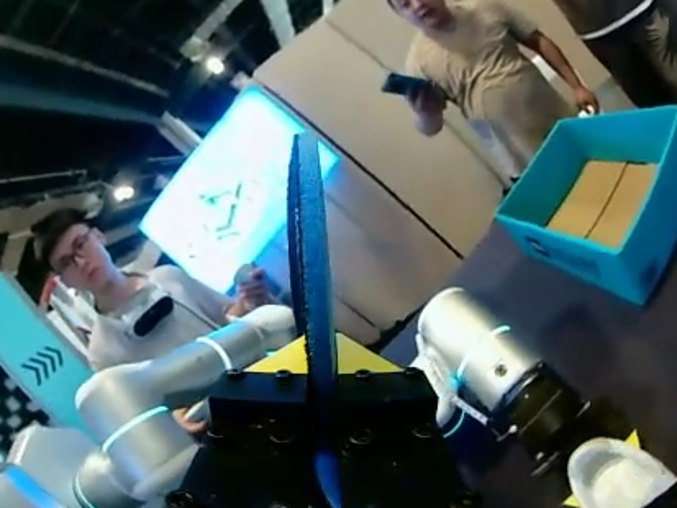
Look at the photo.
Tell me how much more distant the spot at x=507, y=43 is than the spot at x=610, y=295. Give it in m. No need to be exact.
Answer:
0.5 meters
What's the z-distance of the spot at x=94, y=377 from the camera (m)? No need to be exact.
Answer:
0.4 meters
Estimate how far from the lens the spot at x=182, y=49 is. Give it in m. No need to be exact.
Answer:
4.6 meters
